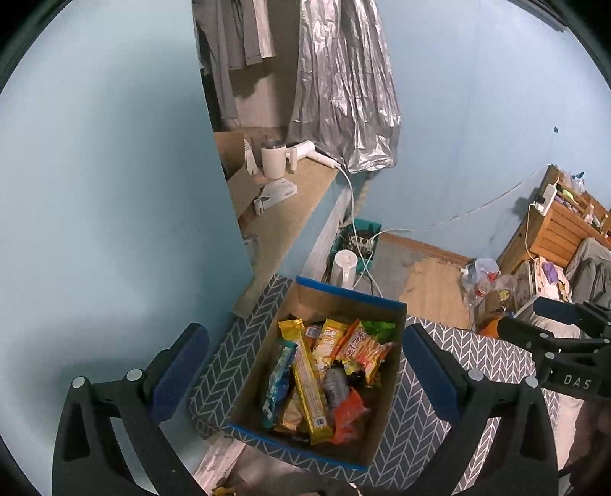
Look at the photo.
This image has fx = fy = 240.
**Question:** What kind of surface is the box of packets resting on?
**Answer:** A grey and white chevron-patterned covering

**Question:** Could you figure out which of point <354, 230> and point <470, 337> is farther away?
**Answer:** point <354, 230>

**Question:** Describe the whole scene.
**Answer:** An open box with a blue rim holds colorful packets and sits on a grey and white patterned covering, with black gripper fingers on either side. Behind it are light blue walls, a ledge with a white mug and a white corded device, and a shiny silver garment or cover hanging above. To the right there is wooden furniture with assorted items on and around it.

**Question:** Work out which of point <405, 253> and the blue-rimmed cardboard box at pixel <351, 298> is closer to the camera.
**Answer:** blue-rimmed cardboard box at pixel <351, 298>

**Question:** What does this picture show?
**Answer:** A gripper camera looks down at an open cardboard box of colorful snack packets in a room with light blue walls.

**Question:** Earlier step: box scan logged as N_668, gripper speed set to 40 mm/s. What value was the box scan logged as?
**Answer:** N_668

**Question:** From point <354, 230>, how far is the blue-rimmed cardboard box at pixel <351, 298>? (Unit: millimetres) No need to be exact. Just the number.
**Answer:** 1129

